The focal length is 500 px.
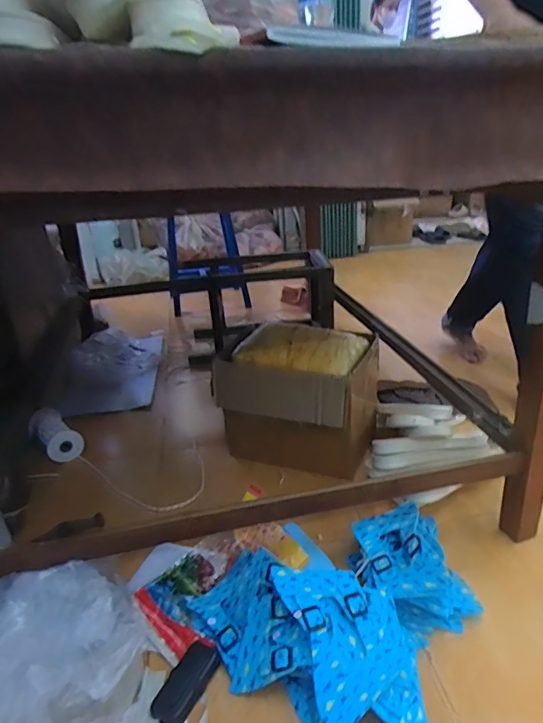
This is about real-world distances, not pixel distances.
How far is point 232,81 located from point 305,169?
0.115 meters

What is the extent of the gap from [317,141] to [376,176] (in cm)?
8.3

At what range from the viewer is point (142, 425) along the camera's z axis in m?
1.426

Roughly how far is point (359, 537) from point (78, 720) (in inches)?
18.40

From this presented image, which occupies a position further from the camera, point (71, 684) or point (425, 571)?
point (425, 571)

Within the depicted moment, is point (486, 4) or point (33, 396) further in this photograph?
point (33, 396)

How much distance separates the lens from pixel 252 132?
544mm

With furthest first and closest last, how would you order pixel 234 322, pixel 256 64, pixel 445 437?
pixel 234 322, pixel 445 437, pixel 256 64

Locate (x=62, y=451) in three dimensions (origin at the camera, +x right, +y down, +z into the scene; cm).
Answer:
(-50.5, 22.3, 122.2)

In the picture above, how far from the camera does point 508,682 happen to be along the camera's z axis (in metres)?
0.643

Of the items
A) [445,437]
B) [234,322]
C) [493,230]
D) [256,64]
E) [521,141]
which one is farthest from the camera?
[234,322]

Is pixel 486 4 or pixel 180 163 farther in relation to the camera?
pixel 486 4

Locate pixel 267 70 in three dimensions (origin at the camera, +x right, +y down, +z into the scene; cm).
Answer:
(-0.2, -28.6, 51.5)

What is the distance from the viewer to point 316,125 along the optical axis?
558 mm

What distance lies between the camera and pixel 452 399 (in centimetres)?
101.0

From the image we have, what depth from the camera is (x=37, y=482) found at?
110.7 centimetres

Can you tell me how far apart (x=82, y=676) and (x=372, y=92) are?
790mm

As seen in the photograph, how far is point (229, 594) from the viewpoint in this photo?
768 millimetres

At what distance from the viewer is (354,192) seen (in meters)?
0.610

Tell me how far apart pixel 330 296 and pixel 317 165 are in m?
1.065

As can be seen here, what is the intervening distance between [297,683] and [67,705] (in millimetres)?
298

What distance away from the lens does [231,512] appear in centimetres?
75.4

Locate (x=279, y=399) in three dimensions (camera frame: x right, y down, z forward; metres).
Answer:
(0.019, 0.081, 1.040)
